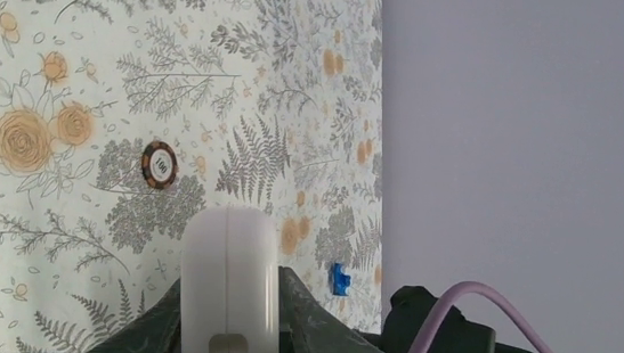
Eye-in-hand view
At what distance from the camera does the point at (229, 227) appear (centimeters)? Roughly 8.3 cm.
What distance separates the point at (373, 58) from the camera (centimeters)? It's 90.1 cm away.
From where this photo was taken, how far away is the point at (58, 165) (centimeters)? The depth is 30.9 cm.
